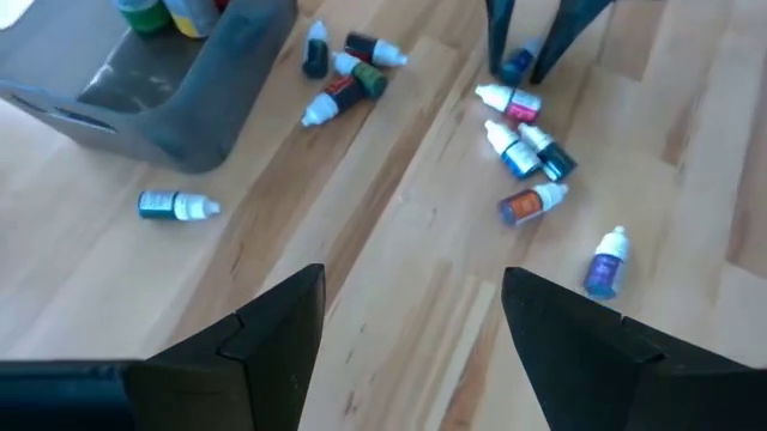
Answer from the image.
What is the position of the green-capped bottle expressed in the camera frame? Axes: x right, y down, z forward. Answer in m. (-0.179, -0.150, 0.292)
